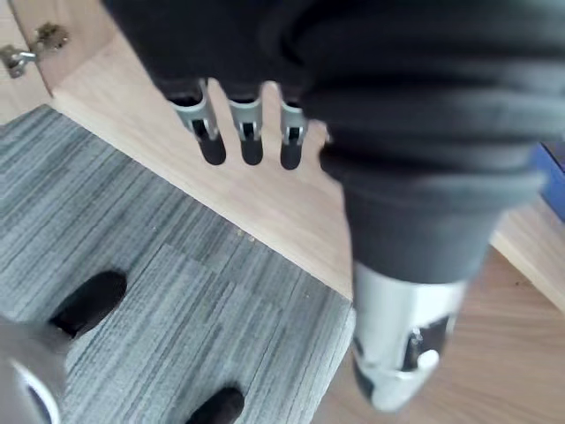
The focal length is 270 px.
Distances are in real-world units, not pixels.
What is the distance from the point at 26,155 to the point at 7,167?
36 mm

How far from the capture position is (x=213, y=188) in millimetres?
557

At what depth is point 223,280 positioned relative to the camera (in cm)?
58.9

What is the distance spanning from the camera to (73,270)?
47.3cm

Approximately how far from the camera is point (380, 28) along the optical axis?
1.56 inches

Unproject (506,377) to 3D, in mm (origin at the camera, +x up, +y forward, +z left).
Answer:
(-241, 403, -330)

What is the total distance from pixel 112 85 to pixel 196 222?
30.1cm

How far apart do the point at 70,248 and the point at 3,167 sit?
17.8cm

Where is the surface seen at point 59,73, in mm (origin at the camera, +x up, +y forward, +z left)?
(244, 444, 386)

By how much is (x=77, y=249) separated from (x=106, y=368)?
21.7 cm

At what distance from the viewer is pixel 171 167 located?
53.4 centimetres

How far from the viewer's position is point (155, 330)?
1.677 ft

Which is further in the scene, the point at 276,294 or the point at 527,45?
the point at 276,294

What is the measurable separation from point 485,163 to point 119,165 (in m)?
0.64

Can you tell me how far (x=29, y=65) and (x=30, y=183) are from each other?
0.657 ft

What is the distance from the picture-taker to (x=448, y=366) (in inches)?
18.84

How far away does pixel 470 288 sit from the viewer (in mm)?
505

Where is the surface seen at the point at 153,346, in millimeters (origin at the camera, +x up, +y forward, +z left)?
(-240, 504, 258)

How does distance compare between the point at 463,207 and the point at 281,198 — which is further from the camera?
the point at 281,198

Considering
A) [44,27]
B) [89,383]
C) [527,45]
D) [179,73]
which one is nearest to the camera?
[527,45]

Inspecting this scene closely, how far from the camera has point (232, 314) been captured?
1.910ft

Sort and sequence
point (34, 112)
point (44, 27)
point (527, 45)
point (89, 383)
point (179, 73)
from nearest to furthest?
point (527, 45) → point (179, 73) → point (44, 27) → point (89, 383) → point (34, 112)

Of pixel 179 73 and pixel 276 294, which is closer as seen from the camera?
pixel 179 73
